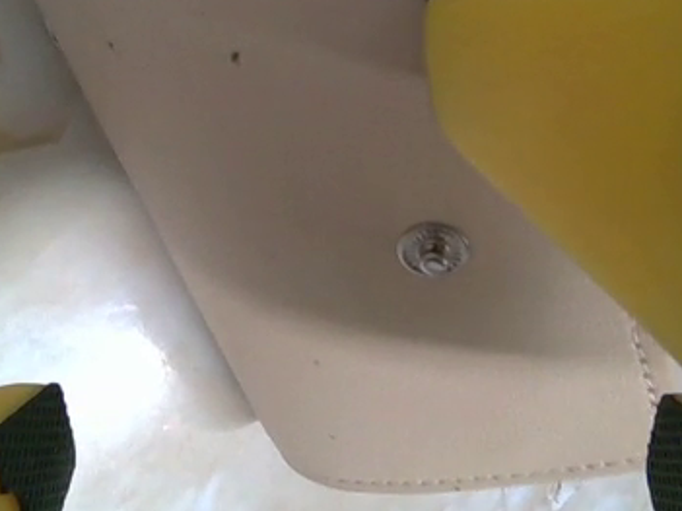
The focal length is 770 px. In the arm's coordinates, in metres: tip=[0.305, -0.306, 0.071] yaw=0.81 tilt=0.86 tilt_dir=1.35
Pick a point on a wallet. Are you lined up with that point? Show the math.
Wallet: at (311, 103)
Going straight down, the gripper lands at: (136, 331)
Error right in the image: about -0.003 m
Error up in the image: about 0.040 m
Image right, in the arm's axes = (cos(yaw), sin(yaw)) = (cos(0.81), sin(0.81)) = (0.689, 0.724)
Image up, in the arm's axes = (-sin(yaw), cos(yaw)) = (-0.724, 0.689)
Move = error right * image right + error up * image up = -0.003 * (0.689, 0.724) + 0.040 * (-0.724, 0.689) = (-0.031, 0.025) m
New position = tip + move = (0.305, -0.306) + (-0.031, 0.025) = (0.274, -0.281) m
Distance to move = sqrt((-0.031)^2 + 0.025^2) = 0.040 m
Lined up (within 0.02 m)? 0.040 >= 0.02, so no
